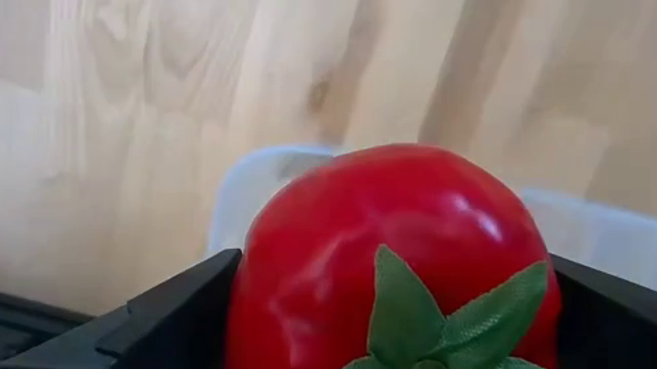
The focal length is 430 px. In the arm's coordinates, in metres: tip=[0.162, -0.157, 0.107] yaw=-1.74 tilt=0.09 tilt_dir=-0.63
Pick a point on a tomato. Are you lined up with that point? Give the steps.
Tomato: at (393, 273)
Spot straight below the gripper: (376, 272)
Error right in the image ≈ -0.002 m
Error up in the image ≈ 0.019 m
Image right, in the arm's axes = (cos(yaw), sin(yaw)) = (cos(-1.74), sin(-1.74)) = (-0.168, -0.986)
Image up, in the arm's axes = (-sin(yaw), cos(yaw)) = (0.986, -0.168)
Move = error right × image right + error up × image up = -0.002 × (-0.168, -0.986) + 0.019 × (0.986, -0.168) = (0.019, -0.001) m
Target = tip + move = (0.162, -0.157) + (0.019, -0.001) = (0.181, -0.158) m
Length of the move = √(0.019² + (-0.001)²) = 0.019 m
Lined up (within 0.02 m)? 0.019 < 0.02, so yes
